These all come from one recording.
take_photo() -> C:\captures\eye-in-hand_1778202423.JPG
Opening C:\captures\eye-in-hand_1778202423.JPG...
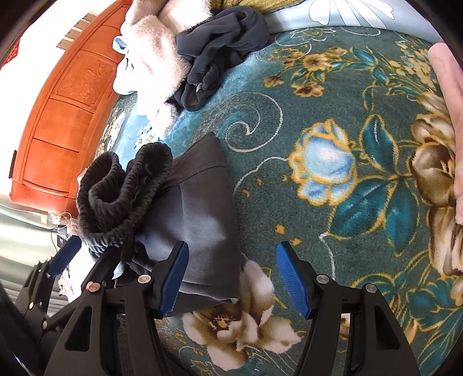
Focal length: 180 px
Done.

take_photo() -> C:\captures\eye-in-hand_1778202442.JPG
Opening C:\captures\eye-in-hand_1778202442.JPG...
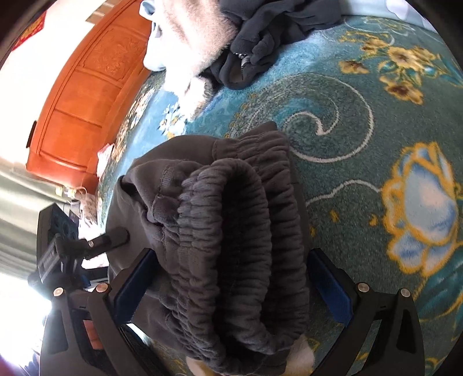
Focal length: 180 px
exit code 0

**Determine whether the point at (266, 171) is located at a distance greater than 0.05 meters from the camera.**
yes

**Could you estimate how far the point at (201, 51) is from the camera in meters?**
0.166 meters

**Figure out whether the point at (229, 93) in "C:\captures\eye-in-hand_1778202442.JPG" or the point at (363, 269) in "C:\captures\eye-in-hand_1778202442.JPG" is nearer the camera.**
the point at (363, 269) in "C:\captures\eye-in-hand_1778202442.JPG"

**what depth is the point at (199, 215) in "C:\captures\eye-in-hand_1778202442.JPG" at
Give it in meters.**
0.076 meters

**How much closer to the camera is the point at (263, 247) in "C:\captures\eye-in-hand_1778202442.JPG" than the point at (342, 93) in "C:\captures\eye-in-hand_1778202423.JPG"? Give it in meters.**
0.064 meters

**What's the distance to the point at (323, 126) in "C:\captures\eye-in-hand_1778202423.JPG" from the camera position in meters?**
0.153 meters

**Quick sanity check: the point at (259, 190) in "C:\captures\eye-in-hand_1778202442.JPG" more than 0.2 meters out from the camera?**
no

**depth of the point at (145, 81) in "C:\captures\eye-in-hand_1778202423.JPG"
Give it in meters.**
0.243 meters

